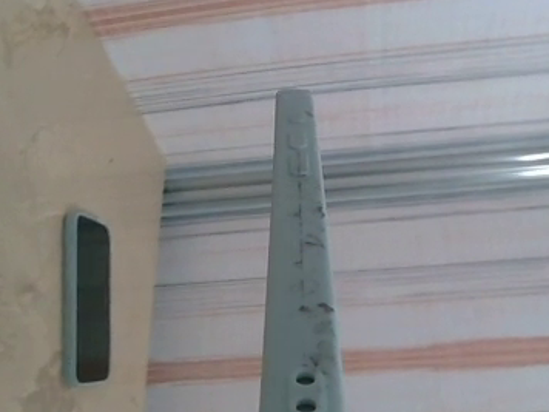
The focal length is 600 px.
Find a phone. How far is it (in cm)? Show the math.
Position in the image: (85, 233)
Opposite edges: (86, 213), (86, 383)
Span in the image = 383 - 213 = 170 px
Physical span ≈ 14.9 cm
Distance from the camera = focal length · physical span / span in the image = 600 · 14.9 / 170 = 52.6 cm
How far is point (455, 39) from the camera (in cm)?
63.8
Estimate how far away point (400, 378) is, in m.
0.719
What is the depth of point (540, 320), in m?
0.729
